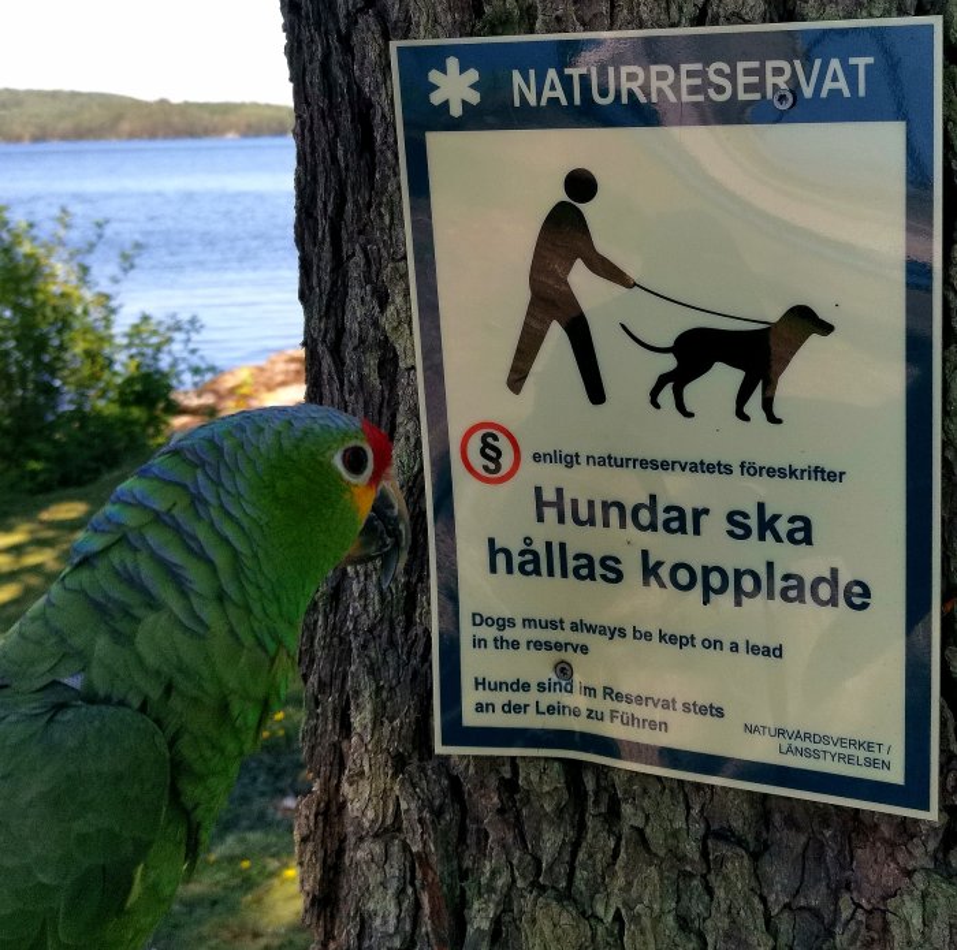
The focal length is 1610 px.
distance from camera to the nature reserve sign? Use a full sentence.
The nature reserve sign sits 63.2 cm from the camera.
Is the point at <866, 610> more than 97 cm from where the picture was taken? Return a boolean.
false
How far is the point at <22, 678> from me, looking through this camera? Use a full sentence.
In camera coordinates, the point at <22, 678> has a depth of 70.4 cm.
Depth estimate for the point at <760, 671>, please. Use a full sentence.
The point at <760, 671> sits 64.3 cm from the camera.
Let me check the distance from the nature reserve sign at pixel <682, 401> to the point at <760, 671>. Use a full sentence.
The estimated distance from the point at <760, 671> to the nature reserve sign at pixel <682, 401> is 11.3 cm.
What depth does the camera see the point at <235, 436> at? Use a full sentence.
The range from the camera to the point at <235, 436> is 68.4 cm.
Distance of the point at <866, 610> relative to the point at <235, 436>? Use a full sentence.
The direct distance between the point at <235, 436> and the point at <866, 610> works out to 26.9 cm.
